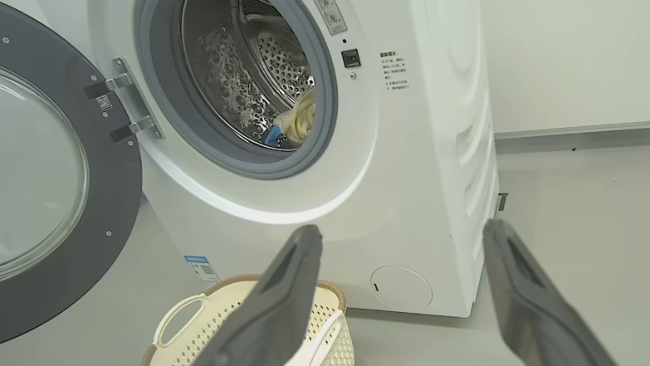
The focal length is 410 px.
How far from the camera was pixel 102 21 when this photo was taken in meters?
0.68

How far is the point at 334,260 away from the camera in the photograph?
28.30 inches

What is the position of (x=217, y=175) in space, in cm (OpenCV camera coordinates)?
(-18.1, -1.4, 76.1)

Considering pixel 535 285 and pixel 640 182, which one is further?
pixel 640 182

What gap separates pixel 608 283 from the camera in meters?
0.65

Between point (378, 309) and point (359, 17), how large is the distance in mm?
509

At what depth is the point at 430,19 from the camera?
0.50m

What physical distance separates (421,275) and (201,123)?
44.9 cm

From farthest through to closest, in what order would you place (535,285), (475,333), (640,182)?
(640,182)
(475,333)
(535,285)

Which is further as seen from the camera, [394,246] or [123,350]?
[123,350]

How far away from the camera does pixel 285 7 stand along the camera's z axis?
523mm

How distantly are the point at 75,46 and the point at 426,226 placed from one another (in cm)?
61.0

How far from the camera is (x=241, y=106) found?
80.9cm

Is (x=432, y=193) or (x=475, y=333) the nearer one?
(x=432, y=193)

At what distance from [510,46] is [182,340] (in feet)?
3.18

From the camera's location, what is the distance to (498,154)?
120.8 cm

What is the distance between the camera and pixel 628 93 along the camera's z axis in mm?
930

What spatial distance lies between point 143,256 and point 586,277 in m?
1.17

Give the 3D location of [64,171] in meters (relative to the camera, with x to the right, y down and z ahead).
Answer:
(-0.367, -0.017, 0.658)

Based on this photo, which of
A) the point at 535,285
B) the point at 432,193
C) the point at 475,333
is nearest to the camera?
the point at 535,285

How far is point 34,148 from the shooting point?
0.63 meters

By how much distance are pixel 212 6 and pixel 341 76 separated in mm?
354

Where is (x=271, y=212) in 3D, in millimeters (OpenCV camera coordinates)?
(-89, 50, 749)
